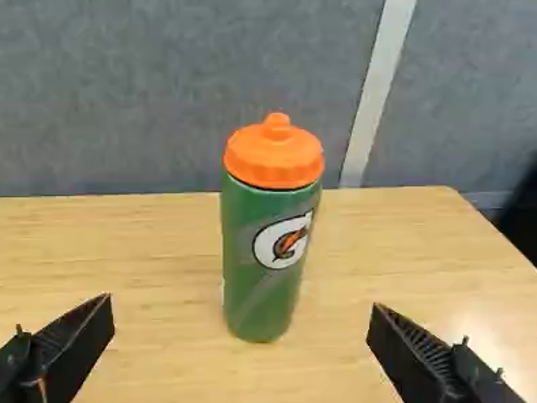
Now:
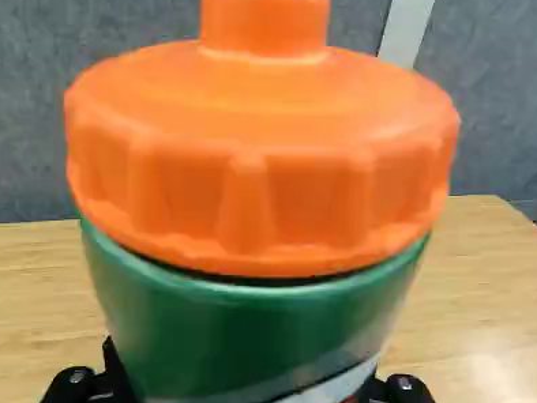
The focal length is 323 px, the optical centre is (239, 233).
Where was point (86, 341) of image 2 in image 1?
[181, 258]
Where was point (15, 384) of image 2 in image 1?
[147, 276]
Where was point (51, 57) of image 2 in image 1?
[159, 92]
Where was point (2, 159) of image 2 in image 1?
[117, 153]
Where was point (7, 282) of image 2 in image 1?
[128, 227]
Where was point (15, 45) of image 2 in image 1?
[140, 85]
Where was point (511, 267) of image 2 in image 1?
[445, 232]
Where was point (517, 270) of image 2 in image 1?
[449, 234]
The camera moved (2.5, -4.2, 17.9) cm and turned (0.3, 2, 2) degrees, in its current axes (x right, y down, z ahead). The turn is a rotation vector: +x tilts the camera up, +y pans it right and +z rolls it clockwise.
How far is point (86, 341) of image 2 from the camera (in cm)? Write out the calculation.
In image 1: (181, 258)
Lens distortion: small
Corrected for the turn = (181, 258) rotated by (-0.3, -2, -2) degrees = (170, 262)
Shift in x = 170 − 86 = 84 px
Pixels from centre = 170 − 239 = -69 px
Depth = (focal length × move right − pixels from centre × move ahead) ÷ shift = (323 × 2.5 − (-69) × 17.9) ÷ 84 = (807.5 − (-1235.1)) ÷ 84 = 2042.6 ÷ 84 = 24.3 cm
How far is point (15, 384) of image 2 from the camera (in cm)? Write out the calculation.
In image 1: (147, 276)
Lens distortion: small
Corrected for the turn = (147, 276) rotated by (-0.3, -2, -2) degrees = (136, 282)
Shift in x = 136 − 15 = 121 px
Pixels from centre = 136 − 239 = -103 px
Depth = (focal length × move right − pixels from centre × move ahead) ÷ shift = (323 × 2.5 − (-103) × 17.9) ÷ 121 = (807.5 − (-1843.7)) ÷ 121 = 2651.2 ÷ 121 = 21.9 cm
